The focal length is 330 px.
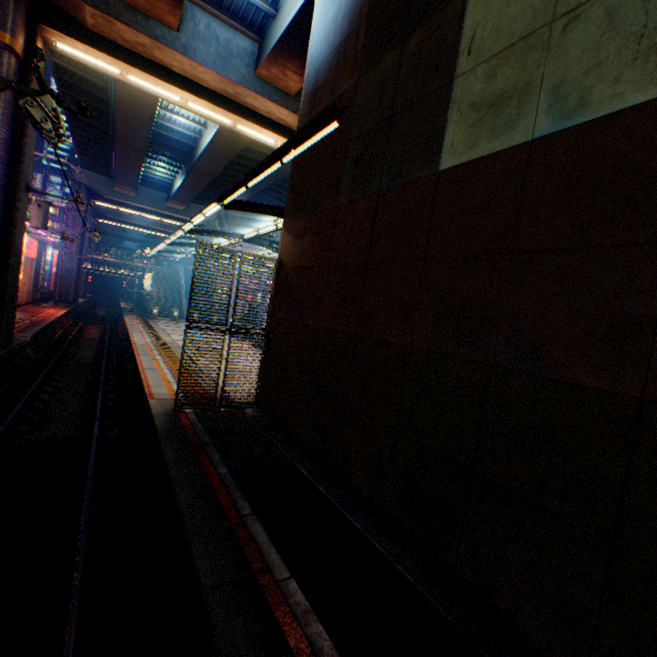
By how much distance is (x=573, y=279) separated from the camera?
12.3 ft

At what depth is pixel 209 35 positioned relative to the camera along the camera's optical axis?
14117 millimetres

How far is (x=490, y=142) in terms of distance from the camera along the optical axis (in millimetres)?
4816

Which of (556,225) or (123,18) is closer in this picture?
(556,225)

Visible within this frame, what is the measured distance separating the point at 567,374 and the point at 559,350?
0.90 ft

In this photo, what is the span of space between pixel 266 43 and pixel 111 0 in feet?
19.0

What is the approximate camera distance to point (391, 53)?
6949 mm

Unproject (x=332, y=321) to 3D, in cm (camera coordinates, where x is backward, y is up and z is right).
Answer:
(-775, 16, 8)

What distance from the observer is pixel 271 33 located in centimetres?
1389

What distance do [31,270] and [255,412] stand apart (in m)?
30.3

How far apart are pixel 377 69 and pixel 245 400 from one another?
9.89 meters

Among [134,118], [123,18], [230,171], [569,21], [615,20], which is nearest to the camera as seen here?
[615,20]

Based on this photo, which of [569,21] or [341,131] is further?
[341,131]

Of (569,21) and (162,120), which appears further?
(162,120)

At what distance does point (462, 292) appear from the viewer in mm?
4938

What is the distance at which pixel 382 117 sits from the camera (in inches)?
275

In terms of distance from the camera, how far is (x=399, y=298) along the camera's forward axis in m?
6.00

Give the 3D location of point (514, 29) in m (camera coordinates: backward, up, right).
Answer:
(-4.68, 4.26, 2.65)

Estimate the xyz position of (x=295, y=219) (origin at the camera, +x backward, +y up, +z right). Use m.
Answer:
(-10.00, 3.33, -1.02)

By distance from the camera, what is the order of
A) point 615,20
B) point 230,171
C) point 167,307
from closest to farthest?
point 615,20
point 230,171
point 167,307

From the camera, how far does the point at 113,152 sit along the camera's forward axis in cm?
2850

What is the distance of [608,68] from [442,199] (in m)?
2.28

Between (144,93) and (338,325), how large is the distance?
19.9m
